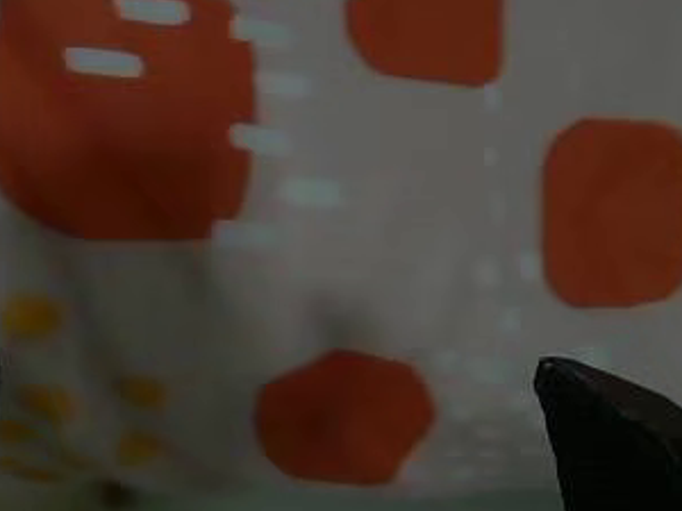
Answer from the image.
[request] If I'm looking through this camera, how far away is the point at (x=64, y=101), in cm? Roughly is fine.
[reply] Roughly 24 cm
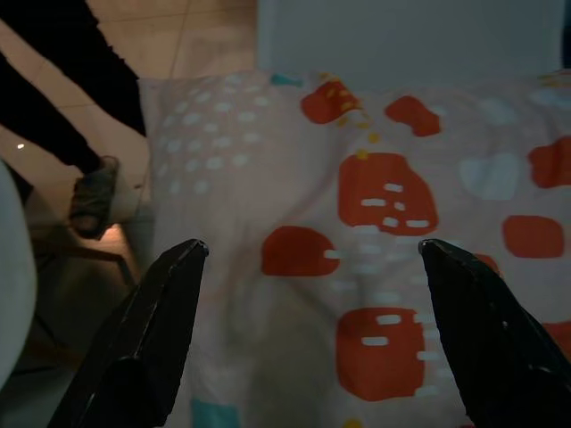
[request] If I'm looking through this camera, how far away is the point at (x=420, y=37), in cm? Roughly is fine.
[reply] Roughly 43 cm
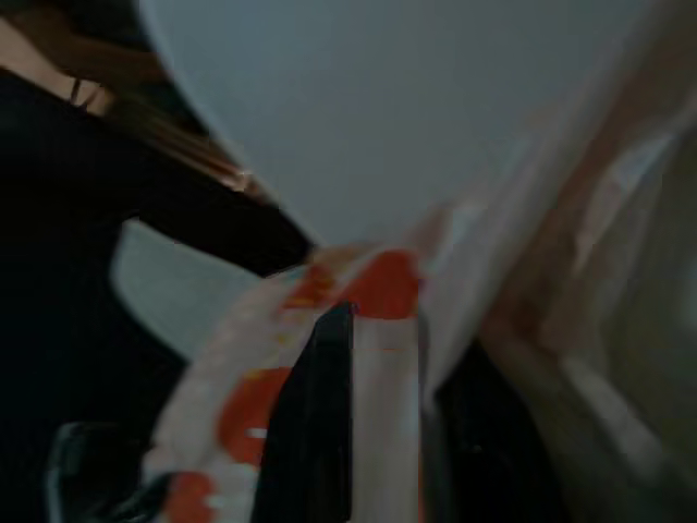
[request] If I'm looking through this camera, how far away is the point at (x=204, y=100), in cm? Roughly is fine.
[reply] Roughly 38 cm
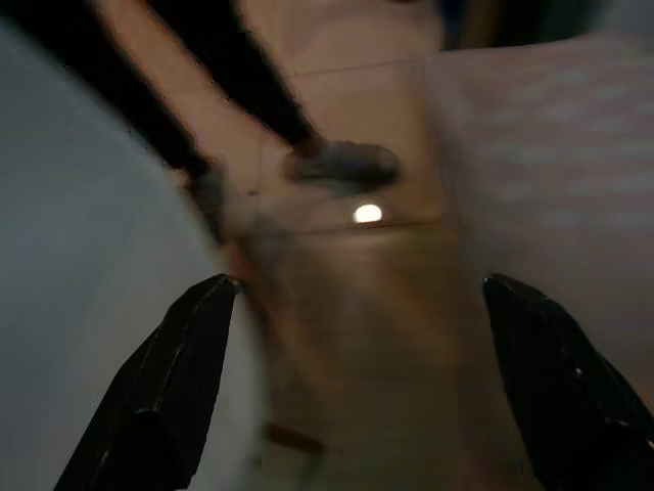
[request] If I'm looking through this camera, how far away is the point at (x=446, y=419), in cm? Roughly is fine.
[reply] Roughly 78 cm
